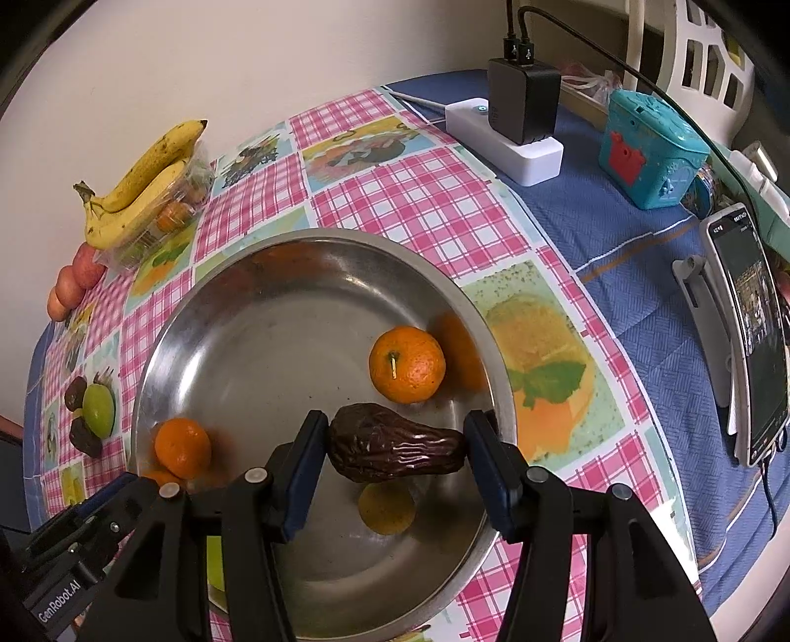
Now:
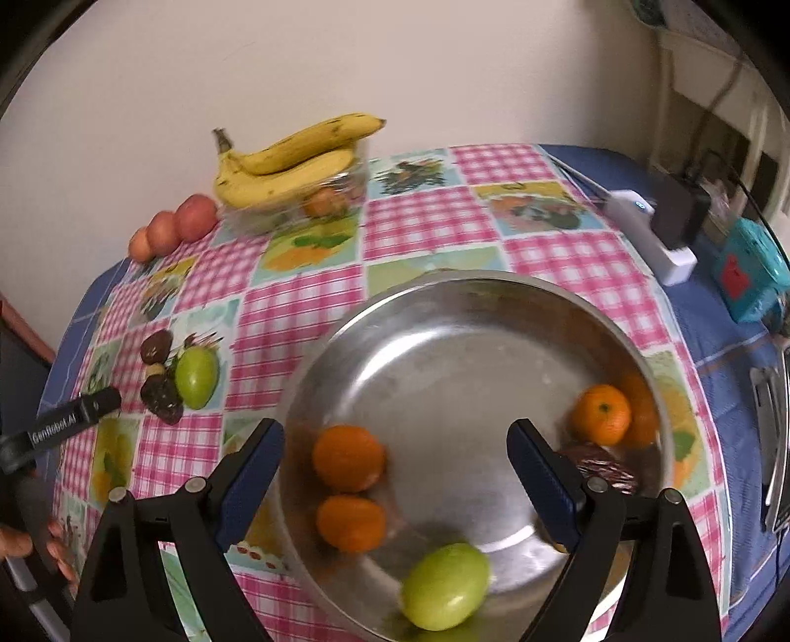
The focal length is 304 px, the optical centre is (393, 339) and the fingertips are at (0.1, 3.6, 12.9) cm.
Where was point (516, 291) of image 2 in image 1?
[298, 249]
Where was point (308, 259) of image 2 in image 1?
[159, 276]
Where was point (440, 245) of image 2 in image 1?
[253, 223]
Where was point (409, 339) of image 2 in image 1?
[223, 330]
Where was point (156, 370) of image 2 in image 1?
[77, 415]
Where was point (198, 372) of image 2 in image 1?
[96, 406]
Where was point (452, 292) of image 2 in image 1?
[242, 272]
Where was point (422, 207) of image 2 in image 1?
[250, 189]
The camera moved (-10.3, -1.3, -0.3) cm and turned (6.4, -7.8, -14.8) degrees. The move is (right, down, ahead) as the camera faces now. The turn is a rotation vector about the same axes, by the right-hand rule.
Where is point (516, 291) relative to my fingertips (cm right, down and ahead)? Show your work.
In image 1: (298, 249)
Lens distortion: too large to triangulate
Depth ≈ 18.9 cm
Right of the camera ≈ 8.2 cm
Down from the camera ≈ -3.2 cm
From the fingertips = (right, down, depth) - fingertips = (8.2, -3.2, 18.9) - (0.1, 3.6, 12.9) = (8.1, -6.8, 6.0) cm
Between the fingers? no
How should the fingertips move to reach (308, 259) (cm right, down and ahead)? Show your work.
In image 1: (159, 276)
Lens distortion: too large to triangulate
Depth ≈ 28.2 cm
Right of the camera ≈ -8.3 cm
Down from the camera ≈ -7.9 cm
From the fingertips = (right, down, depth) - fingertips = (-8.3, -7.9, 28.2) - (0.1, 3.6, 12.9) = (-8.4, -11.5, 15.3) cm
Between the fingers? no
